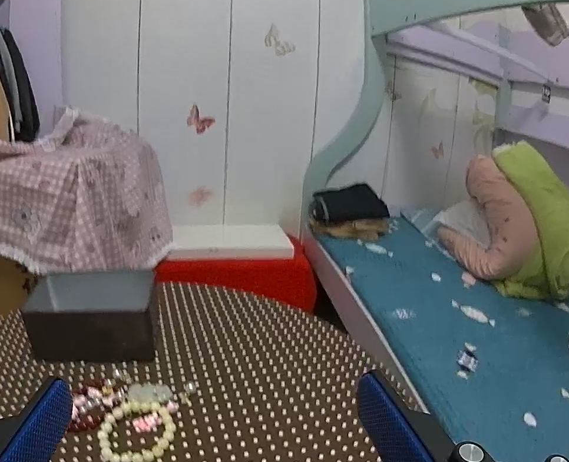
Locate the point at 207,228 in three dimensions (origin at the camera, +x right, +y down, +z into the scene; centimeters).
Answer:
(-36.0, -1.3, 167.8)

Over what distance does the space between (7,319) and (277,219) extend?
1.479 meters

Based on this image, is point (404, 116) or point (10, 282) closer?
point (10, 282)

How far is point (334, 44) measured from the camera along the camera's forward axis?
61.63 inches

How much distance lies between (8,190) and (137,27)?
996 mm

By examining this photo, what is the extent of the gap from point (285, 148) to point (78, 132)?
93.0 centimetres

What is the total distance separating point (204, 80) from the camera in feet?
4.970

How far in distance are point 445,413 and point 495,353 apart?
0.346 m

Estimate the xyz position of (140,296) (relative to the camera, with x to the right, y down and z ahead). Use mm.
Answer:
(-148, 67, 352)

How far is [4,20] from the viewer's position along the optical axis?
108.5 centimetres

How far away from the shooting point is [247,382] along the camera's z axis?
343mm

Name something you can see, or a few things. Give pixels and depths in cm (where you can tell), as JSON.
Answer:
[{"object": "cream bead bracelet", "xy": [135, 438]}, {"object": "open dark box", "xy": [93, 321], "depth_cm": 31.9}, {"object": "dark red bead bracelet", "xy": [86, 409]}, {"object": "blue mattress", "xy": [482, 335], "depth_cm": 96.5}]

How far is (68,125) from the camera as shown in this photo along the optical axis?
1.288 meters

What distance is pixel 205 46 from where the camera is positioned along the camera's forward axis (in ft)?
4.798

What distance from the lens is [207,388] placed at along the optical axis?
32.8 centimetres

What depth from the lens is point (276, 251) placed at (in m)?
1.509

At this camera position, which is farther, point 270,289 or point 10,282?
point 270,289
